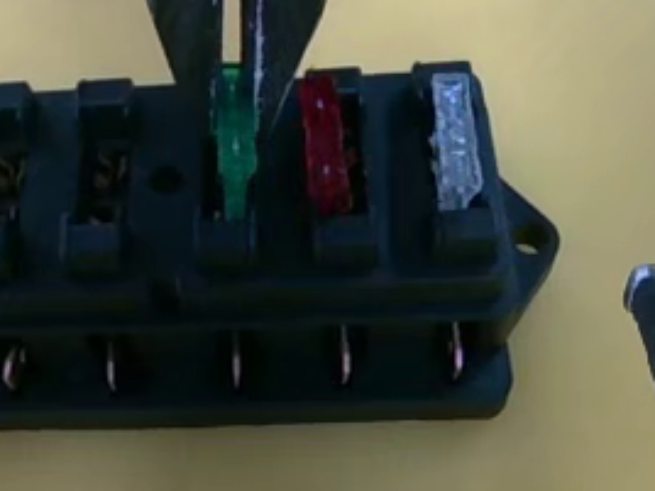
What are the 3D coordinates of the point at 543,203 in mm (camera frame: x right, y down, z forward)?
(34, -7, 158)

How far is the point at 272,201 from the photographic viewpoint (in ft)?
0.434

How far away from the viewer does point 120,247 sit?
0.125m

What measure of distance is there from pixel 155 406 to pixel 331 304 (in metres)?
0.029

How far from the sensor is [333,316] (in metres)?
0.129

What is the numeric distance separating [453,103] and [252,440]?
0.181 ft

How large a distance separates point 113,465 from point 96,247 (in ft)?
0.108

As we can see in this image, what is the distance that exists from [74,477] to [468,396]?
56 mm

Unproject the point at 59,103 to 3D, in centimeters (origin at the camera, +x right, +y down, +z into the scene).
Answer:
(-4.0, -2.1, 14.1)

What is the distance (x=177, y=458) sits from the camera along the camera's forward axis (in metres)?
0.136

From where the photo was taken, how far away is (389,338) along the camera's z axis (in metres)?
0.138

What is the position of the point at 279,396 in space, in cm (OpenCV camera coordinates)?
(-0.7, 2.1, 13.4)

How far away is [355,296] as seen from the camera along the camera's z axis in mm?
127

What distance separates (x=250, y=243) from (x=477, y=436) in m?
0.043

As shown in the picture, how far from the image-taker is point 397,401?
0.134m

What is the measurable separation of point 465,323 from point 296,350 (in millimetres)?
24

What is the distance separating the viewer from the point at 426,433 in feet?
0.456

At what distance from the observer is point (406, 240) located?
5.12 inches
